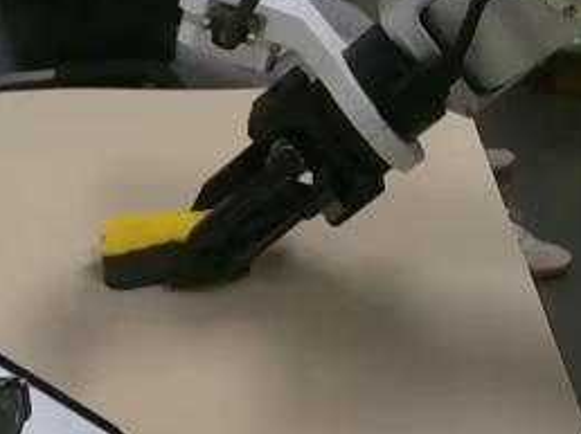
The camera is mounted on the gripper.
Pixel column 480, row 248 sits 426 mm from the camera.
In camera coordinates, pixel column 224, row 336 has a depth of 360 mm.
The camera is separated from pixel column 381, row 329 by 364 mm.
